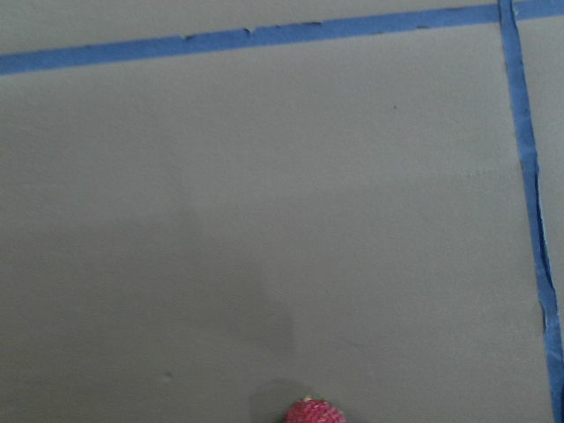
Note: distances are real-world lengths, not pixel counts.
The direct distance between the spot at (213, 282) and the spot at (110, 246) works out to 2.1 inches.
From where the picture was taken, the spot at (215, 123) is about 7.9 inches away.
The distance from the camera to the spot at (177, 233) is 7.9 inches.
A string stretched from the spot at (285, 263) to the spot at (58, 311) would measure 4.4 inches.
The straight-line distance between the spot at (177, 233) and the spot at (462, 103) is 6.2 inches.
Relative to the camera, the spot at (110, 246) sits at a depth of 7.8 inches.
